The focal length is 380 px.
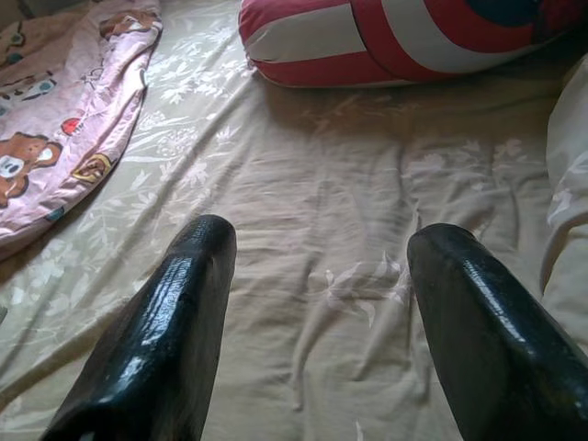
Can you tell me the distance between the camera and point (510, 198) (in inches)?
19.79

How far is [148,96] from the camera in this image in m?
0.861

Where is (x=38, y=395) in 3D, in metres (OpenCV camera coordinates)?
(-0.332, 0.229, 0.477)

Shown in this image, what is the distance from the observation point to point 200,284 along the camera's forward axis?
0.227ft

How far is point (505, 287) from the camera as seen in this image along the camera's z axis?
0.067m

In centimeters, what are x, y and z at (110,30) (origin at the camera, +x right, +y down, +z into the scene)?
(-50.7, -52.8, 101.4)

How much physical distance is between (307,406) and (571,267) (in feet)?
1.027

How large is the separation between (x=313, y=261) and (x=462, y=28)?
0.418m

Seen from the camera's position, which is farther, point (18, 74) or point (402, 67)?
point (18, 74)

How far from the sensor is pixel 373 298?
17.98 inches

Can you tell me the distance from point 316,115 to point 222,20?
1.787 feet

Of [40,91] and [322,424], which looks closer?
[322,424]

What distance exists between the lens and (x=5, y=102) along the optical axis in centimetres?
95.4

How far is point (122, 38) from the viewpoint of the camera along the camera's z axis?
0.962 meters

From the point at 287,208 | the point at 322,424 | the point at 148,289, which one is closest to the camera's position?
the point at 148,289

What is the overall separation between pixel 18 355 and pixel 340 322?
17.82 inches

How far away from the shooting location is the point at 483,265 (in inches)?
2.85

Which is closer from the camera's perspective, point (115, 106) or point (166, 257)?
point (166, 257)

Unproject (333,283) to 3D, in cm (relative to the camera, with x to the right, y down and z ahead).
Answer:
(5.2, 8.3, 48.0)

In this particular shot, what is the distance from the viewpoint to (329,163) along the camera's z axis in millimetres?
615

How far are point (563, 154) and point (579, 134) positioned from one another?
0.032 meters

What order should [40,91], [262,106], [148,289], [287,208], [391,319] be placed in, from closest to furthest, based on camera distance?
[148,289]
[391,319]
[287,208]
[262,106]
[40,91]

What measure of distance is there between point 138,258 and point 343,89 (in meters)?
0.487
